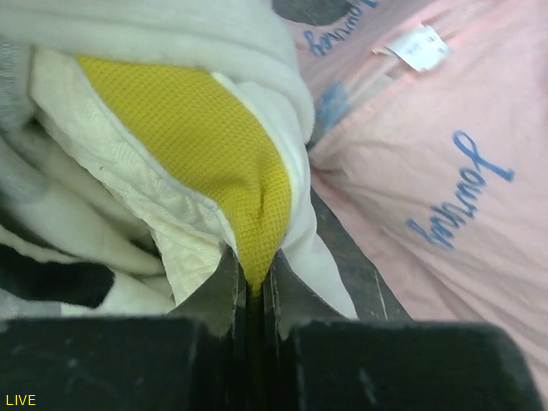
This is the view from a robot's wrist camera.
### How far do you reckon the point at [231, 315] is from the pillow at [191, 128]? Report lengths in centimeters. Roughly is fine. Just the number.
6

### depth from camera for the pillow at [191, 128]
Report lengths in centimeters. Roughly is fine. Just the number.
11

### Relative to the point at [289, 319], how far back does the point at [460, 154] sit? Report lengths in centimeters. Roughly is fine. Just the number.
25

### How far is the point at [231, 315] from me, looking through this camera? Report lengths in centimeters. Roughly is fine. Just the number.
8

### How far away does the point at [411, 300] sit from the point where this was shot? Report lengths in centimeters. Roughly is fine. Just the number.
46

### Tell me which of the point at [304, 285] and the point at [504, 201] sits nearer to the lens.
point at [304, 285]

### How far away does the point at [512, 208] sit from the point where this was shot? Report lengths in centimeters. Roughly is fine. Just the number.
32

